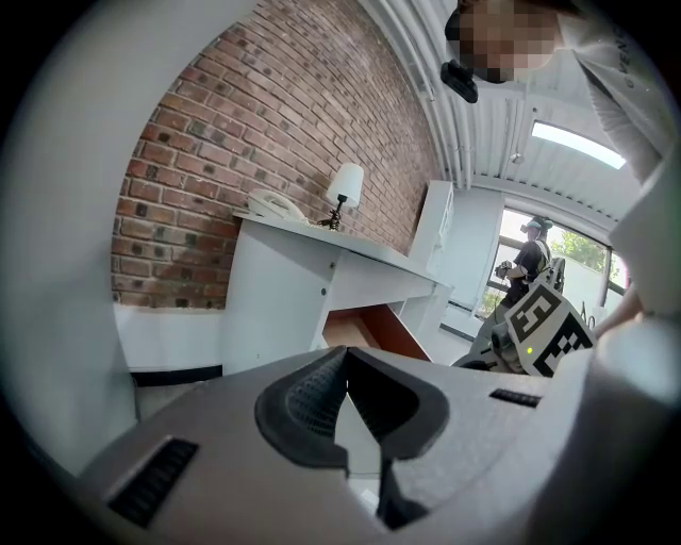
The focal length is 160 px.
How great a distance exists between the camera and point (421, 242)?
164.4cm

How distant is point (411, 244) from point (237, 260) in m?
1.878

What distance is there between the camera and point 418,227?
5.496 feet

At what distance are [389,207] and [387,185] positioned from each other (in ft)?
0.585

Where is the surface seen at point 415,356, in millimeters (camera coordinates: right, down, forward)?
(191, 218, 365)

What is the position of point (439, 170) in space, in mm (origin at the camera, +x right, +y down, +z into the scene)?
(1513, -1557, 2003)

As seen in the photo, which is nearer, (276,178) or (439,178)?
(276,178)

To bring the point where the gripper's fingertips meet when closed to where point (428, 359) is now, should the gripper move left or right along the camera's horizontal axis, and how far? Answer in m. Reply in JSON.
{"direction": "right", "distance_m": 0.209}

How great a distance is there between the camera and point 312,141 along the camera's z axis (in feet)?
1.947

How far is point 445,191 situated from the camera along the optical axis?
4.959 feet

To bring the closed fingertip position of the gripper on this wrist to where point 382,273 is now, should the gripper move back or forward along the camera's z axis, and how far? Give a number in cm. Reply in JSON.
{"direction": "forward", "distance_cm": 14.7}

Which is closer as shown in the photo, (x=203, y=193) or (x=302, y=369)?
(x=302, y=369)

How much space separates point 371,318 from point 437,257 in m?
2.144

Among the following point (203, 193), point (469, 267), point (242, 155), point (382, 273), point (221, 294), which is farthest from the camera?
point (469, 267)

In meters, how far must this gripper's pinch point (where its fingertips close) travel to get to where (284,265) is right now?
0.178

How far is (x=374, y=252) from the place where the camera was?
5.02 inches

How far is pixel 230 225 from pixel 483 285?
125.63 inches

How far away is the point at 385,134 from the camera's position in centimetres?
90.5

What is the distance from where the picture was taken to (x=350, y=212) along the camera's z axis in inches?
36.55

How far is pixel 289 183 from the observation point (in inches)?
23.88

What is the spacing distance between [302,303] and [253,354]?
0.753ft

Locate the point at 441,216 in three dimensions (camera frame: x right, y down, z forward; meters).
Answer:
(1.084, -0.603, 1.537)

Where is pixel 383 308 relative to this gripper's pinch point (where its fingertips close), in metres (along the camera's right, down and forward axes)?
(0.112, 0.051, 0.334)

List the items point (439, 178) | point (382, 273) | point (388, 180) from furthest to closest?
point (439, 178) > point (388, 180) > point (382, 273)

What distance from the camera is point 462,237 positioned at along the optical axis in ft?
7.642

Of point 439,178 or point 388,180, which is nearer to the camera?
point 388,180

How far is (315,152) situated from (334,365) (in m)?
0.816
